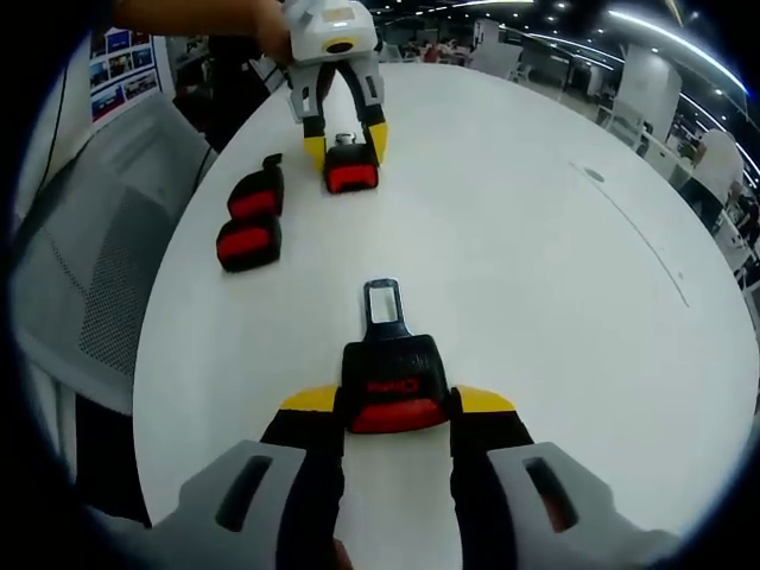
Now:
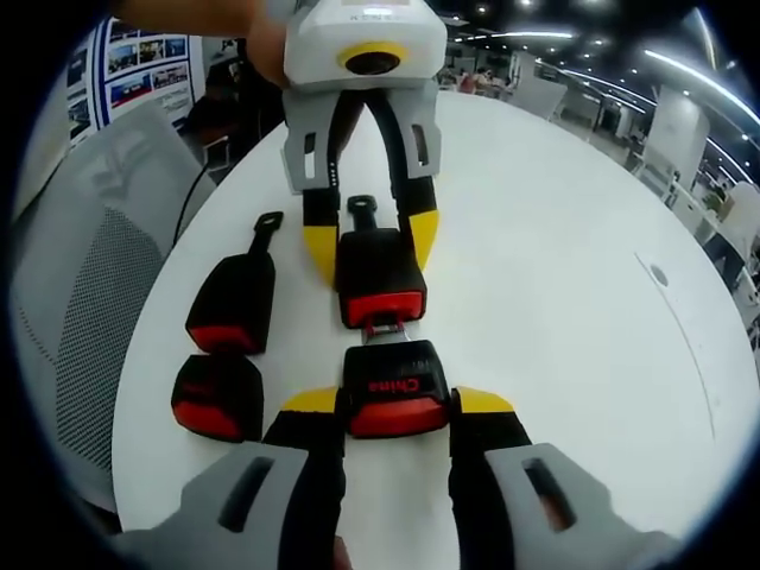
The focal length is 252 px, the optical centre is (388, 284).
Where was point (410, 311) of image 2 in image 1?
[373, 176]
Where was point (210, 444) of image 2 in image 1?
[238, 277]
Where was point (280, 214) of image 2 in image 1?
[280, 154]
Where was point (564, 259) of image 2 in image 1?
[495, 159]
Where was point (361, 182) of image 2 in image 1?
[337, 130]
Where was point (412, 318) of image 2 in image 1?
[376, 182]
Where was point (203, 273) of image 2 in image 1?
[225, 196]
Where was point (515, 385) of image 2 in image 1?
[453, 214]
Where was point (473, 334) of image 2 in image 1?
[419, 191]
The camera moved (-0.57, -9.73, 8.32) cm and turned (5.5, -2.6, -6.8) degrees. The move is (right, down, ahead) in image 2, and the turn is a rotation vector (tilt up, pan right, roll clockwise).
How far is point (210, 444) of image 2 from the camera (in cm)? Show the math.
Same point in image 1: (238, 277)
Lens distortion: too large to triangulate
Depth by eye ≈ 9.8 cm
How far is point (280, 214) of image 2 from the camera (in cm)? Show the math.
Same point in image 1: (280, 154)
Lens distortion: too large to triangulate
Depth by eye ≈ 23.3 cm
